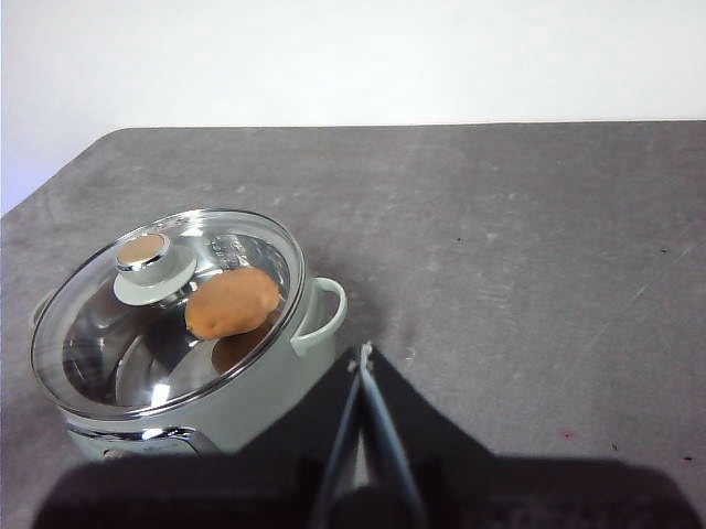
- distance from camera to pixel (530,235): 60 cm
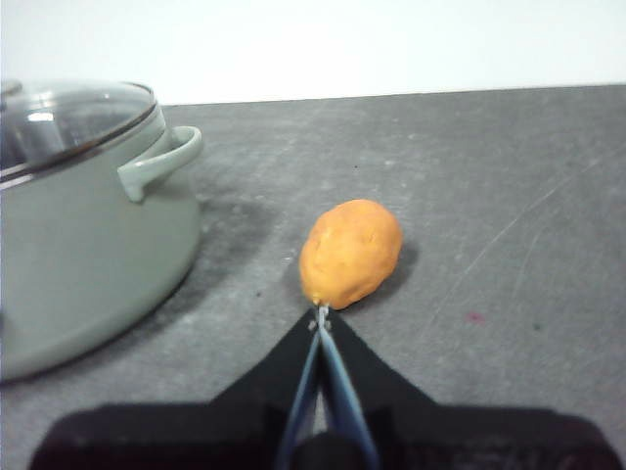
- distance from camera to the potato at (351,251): 29 cm
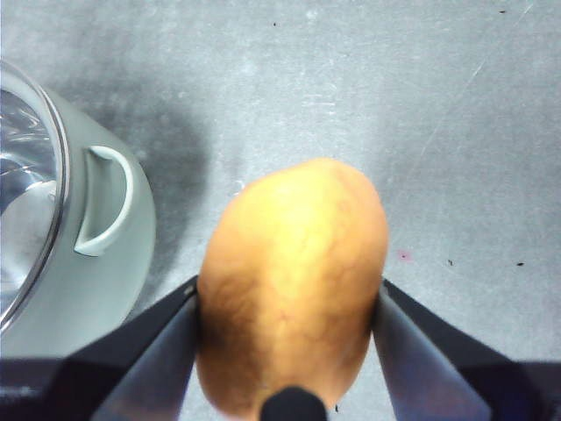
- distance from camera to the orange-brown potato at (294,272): 10 cm
